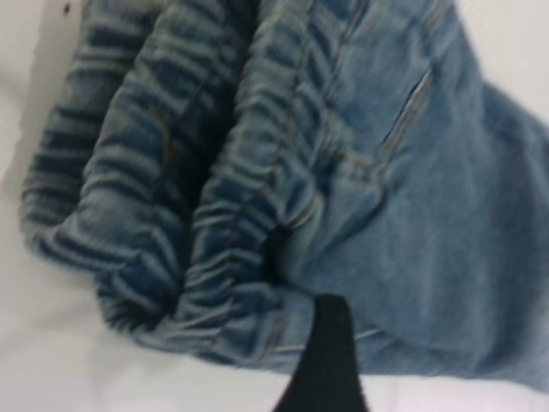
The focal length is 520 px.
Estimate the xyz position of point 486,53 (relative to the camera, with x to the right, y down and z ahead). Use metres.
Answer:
(0.101, -0.078, 0.261)

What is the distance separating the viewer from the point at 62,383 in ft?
0.448

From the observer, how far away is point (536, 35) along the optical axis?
294mm

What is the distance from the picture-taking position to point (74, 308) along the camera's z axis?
13.8 centimetres

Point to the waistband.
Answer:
(171,171)

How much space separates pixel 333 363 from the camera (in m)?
0.095

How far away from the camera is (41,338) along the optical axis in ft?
0.438

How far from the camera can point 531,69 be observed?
291 millimetres

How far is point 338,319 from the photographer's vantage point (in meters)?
0.111

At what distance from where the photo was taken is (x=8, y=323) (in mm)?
128

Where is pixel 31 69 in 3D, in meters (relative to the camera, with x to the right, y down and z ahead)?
(-0.062, -0.036, 0.131)
